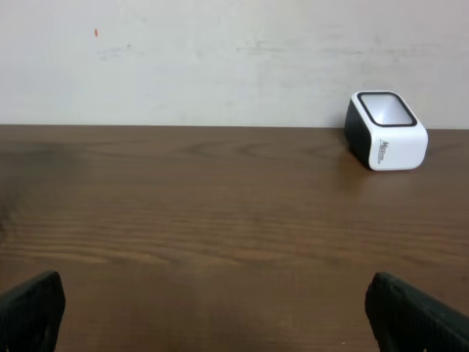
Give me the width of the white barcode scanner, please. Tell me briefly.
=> Probably around 11.6 centimetres.
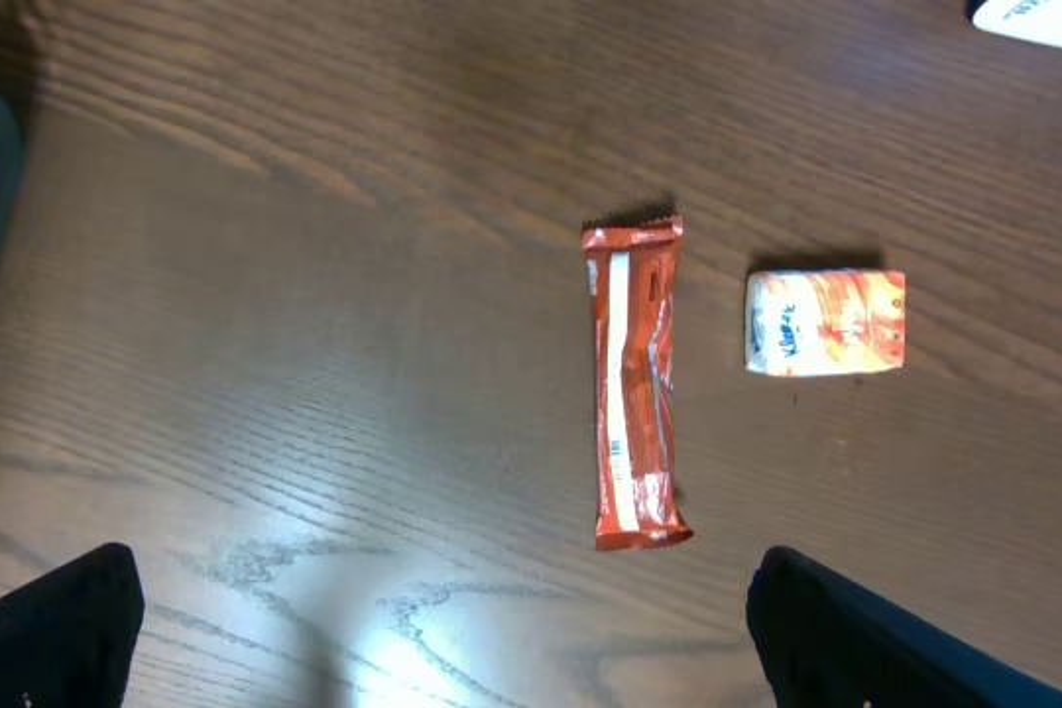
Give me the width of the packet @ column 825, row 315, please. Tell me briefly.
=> Probably around 5.3 centimetres.
